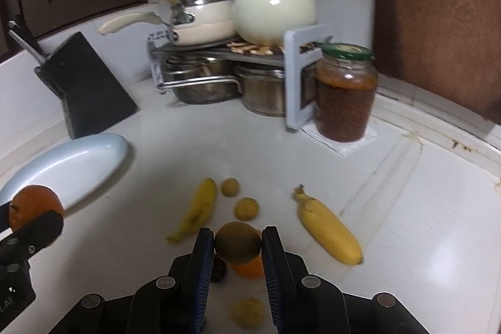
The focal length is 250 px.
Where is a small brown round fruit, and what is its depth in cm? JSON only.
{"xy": [236, 240], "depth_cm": 11.4}
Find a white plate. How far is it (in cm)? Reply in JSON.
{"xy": [73, 168], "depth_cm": 39.6}
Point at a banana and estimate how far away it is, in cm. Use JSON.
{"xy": [320, 222], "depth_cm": 23.8}
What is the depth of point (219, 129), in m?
0.449
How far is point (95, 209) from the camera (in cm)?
31.6
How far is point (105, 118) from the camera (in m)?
0.499
